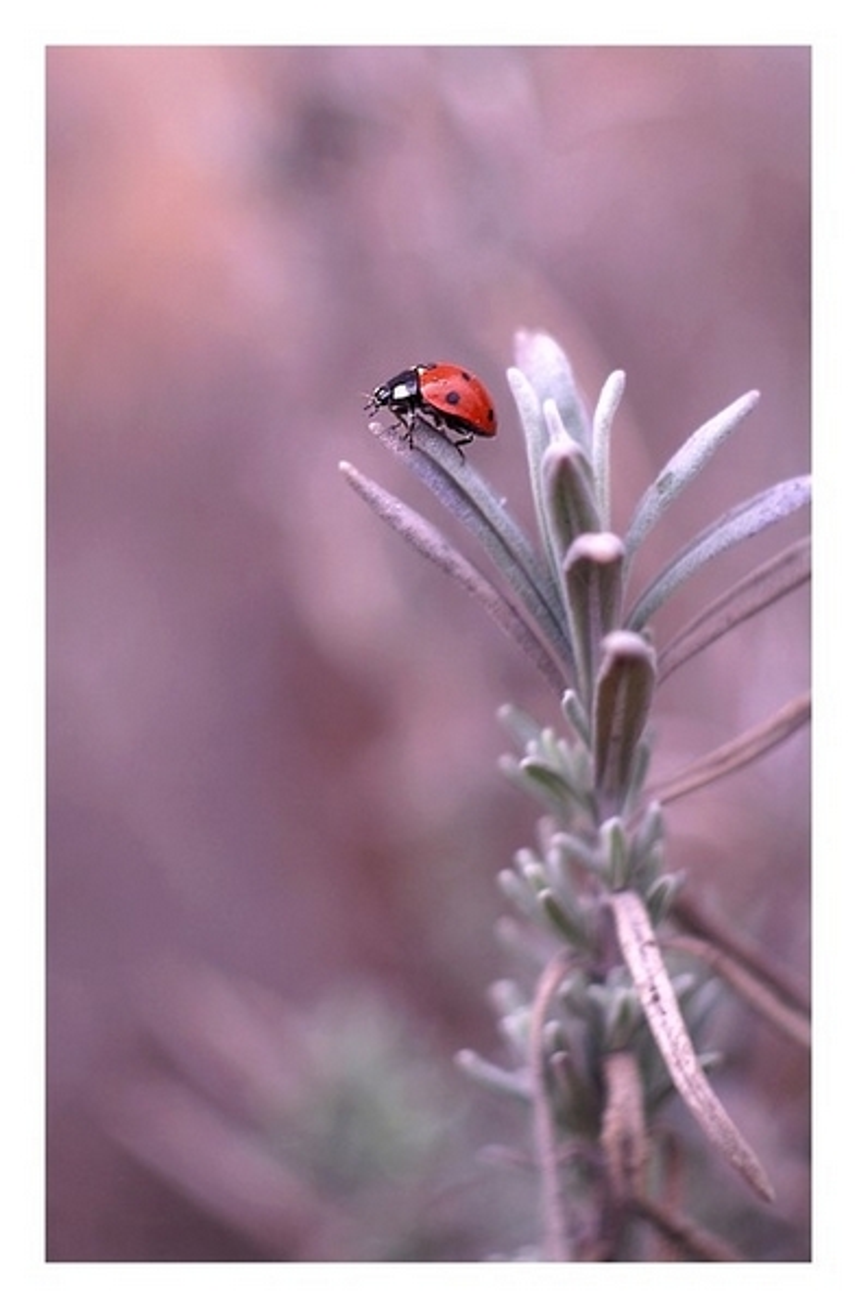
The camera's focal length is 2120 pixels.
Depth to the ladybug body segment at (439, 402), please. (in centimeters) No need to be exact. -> 13 centimeters
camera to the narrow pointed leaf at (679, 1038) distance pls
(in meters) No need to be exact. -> 0.11 meters
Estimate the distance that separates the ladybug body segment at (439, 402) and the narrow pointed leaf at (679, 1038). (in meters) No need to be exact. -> 0.04 meters
